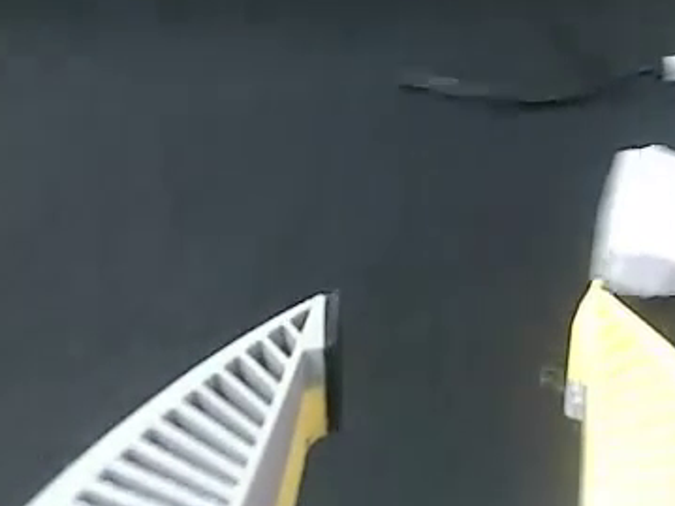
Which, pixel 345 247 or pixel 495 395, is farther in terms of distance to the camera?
pixel 345 247

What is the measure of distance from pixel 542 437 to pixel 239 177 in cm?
14.9

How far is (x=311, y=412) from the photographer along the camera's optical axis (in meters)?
0.116

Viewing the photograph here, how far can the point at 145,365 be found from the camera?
291mm

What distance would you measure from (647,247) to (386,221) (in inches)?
3.60

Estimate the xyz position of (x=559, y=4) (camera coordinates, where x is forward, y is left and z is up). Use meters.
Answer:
(0.382, -0.102, 0.114)

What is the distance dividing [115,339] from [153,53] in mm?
147

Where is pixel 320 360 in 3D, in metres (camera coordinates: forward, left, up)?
(0.115, 0.002, -0.014)

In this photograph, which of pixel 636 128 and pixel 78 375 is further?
pixel 636 128

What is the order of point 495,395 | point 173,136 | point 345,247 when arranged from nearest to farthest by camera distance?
point 495,395, point 345,247, point 173,136

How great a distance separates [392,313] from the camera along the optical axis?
0.291 m

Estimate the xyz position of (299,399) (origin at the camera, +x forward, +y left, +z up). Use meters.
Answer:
(0.112, 0.005, -0.018)

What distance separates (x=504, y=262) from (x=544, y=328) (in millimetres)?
28

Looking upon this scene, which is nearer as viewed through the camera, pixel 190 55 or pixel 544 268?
pixel 544 268

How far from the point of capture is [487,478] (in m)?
0.257

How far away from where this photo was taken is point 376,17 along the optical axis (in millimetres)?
383

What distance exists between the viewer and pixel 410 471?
0.261m

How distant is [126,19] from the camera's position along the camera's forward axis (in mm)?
403

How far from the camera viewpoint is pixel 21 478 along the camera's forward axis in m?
0.275

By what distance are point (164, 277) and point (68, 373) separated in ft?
0.145

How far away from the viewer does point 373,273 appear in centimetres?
30.1

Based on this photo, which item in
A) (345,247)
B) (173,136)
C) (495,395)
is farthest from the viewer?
(173,136)

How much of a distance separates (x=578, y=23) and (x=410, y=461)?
0.215m
